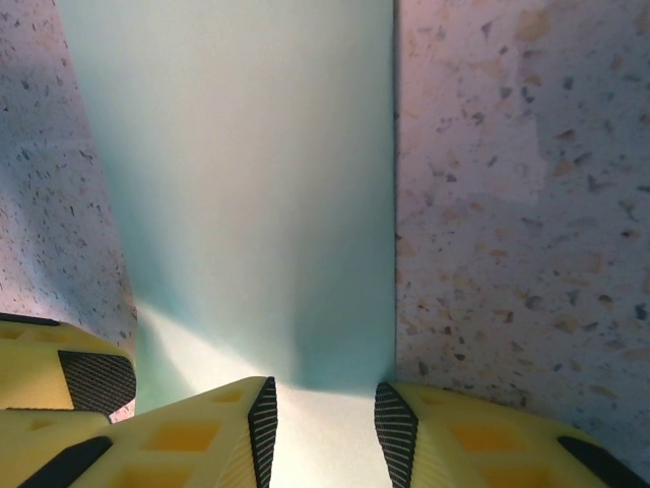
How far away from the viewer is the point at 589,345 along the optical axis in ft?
0.213

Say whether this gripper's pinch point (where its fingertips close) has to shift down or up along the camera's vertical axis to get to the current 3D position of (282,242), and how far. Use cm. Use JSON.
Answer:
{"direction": "up", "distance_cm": 3.6}

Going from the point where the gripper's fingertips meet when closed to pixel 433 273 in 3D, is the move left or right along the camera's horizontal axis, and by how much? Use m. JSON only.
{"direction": "right", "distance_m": 0.019}

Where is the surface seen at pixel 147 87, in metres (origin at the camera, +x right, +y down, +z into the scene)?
(-0.045, -0.040, 0.099)

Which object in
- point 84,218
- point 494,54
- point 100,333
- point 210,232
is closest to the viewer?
point 494,54

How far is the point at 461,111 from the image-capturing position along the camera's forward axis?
2.50 inches

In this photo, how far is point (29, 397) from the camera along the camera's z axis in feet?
0.399

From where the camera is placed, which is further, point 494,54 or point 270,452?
point 270,452

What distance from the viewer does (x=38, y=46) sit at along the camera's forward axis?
0.386 feet

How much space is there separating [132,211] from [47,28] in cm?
5.6

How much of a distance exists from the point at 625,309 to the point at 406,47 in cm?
5.4

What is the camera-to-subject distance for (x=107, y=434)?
0.063 meters

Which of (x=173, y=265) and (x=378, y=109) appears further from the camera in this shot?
(x=173, y=265)

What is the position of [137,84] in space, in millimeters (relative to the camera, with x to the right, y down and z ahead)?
(-48, -42, 101)

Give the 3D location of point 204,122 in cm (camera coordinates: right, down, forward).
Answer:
(-2.9, -2.9, 9.3)

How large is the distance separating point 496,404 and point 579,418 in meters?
0.014

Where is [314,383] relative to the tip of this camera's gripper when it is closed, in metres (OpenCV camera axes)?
(-0.005, 0.000, 0.009)

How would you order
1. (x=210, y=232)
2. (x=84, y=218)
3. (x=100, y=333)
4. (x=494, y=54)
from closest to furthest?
(x=494, y=54), (x=210, y=232), (x=84, y=218), (x=100, y=333)

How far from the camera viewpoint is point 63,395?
0.411 ft

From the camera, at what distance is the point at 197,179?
100 millimetres

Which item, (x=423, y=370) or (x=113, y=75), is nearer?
(x=423, y=370)

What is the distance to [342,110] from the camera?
0.243 ft

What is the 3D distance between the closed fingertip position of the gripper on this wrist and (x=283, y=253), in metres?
0.035

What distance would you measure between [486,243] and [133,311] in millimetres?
121

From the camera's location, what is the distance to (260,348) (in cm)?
10.8

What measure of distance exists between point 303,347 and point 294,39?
0.069 metres

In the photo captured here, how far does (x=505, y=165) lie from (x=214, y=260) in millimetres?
75
